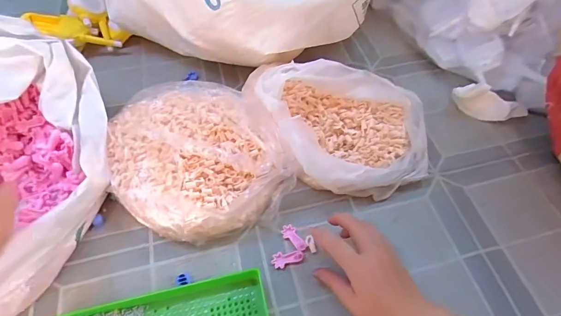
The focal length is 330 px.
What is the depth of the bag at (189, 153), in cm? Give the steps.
Endpoints: (108, 163), (295, 163)
Actual size ~ 26.2 cm
Size in the image = 295 - 108 = 187 px
Distance from the camera = focal length * actual size / size in the image = 330 * 26.2 / 187 = 46.2 cm
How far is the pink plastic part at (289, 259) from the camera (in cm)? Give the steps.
Endpoints: (271, 264), (302, 252)
Actual size ~ 4.2 cm
Size in the image = sqrt((302 - 271)**2 + (264 - 252)**2) = 33 px
Distance from the camera = focal length * actual size / size in the image = 330 * 4.2 / 33 = 42.0 cm
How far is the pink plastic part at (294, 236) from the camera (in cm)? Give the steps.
Endpoints: (282, 226), (306, 248)
Actual size ~ 4.2 cm
Size in the image = sqrt((306 - 282)**2 + (248 - 226)**2) = 33 px
Distance from the camera = focal length * actual size / size in the image = 330 * 4.2 / 33 = 42.0 cm
